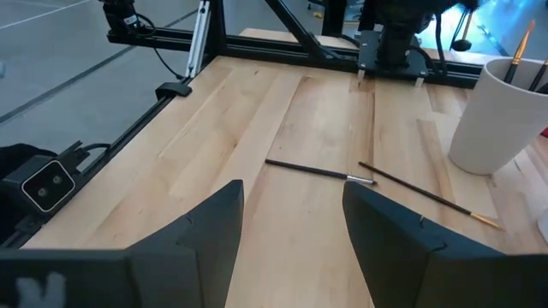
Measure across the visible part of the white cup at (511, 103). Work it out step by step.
True span ≈ 13.7 cm
Endpoints: (481, 174), (531, 60)
Span in pixels = √((531 − 481)² + (174 − 60)²) = 124 px
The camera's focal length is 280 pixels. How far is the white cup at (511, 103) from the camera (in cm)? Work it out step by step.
Distance from the camera = focal length × true span ÷ span in pixels = 280 × 13.7 ÷ 124 = 30.9 cm
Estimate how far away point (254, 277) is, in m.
0.252
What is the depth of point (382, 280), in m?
0.077
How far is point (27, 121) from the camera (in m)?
1.741
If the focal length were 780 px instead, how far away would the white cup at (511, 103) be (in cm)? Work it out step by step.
Distance from the camera = focal length × true span ÷ span in pixels = 780 × 13.7 ÷ 124 = 86.2 cm
